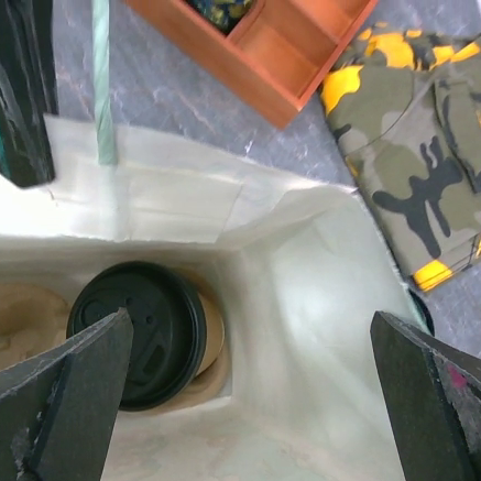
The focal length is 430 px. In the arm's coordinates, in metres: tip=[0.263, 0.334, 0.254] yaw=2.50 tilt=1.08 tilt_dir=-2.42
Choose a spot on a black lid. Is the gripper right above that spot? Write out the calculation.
Black lid: pixel (162, 303)
Where the gripper would land: (186, 332)
Error right in the picture ~ -0.015 m
Error up in the picture ~ 0.016 m
Picture right, in the arm's axes = (cos(yaw), sin(yaw)) = (cos(2.50), sin(2.50)) = (-0.801, 0.598)
Picture up, in the arm's axes = (-sin(yaw), cos(yaw)) = (-0.598, -0.801)
Move = error right * picture right + error up * picture up = -0.015 * (-0.801, 0.598) + 0.016 * (-0.598, -0.801) = (0.002, -0.022) m
Target = tip + move = (0.263, 0.334) + (0.002, -0.022) = (0.265, 0.312) m
Distance to move = sqrt(0.002**2 + (-0.022)**2) = 0.022 m
Lined up (within 0.02 m)? 0.022 >= 0.02, so no
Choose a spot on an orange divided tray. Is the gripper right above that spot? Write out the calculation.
Orange divided tray: pixel (274, 59)
Where the gripper would land: (186, 332)
Error right in the picture ~ 0.111 m
Error up in the picture ~ 0.281 m
Picture right, in the arm's axes = (cos(yaw), sin(yaw)) = (cos(2.50), sin(2.50)) = (-0.801, 0.598)
Picture up, in the arm's axes = (-sin(yaw), cos(yaw)) = (-0.598, -0.801)
Move = error right * picture right + error up * picture up = 0.111 * (-0.801, 0.598) + 0.281 * (-0.598, -0.801) = (-0.257, -0.159) m
Target = tip + move = (0.263, 0.334) + (-0.257, -0.159) = (0.006, 0.175) m
Distance to move = sqrt((-0.257)**2 + (-0.159)**2) = 0.302 m
Lined up (within 0.02 m)? 0.302 >= 0.02, so no
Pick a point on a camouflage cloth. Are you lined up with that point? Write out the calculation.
Camouflage cloth: pixel (458, 160)
Where the gripper would land: (186, 332)
Error right in the picture ~ 0.307 m
Error up in the picture ~ 0.186 m
Picture right, in the arm's axes = (cos(yaw), sin(yaw)) = (cos(2.50), sin(2.50)) = (-0.801, 0.598)
Picture up, in the arm's axes = (-sin(yaw), cos(yaw)) = (-0.598, -0.801)
Move = error right * picture right + error up * picture up = 0.307 * (-0.801, 0.598) + 0.186 * (-0.598, -0.801) = (-0.357, 0.035) m
Target = tip + move = (0.263, 0.334) + (-0.357, 0.035) = (-0.094, 0.369) m
Distance to move = sqrt((-0.357)**2 + 0.035**2) = 0.359 m
Lined up (within 0.02 m)? 0.359 >= 0.02, so no
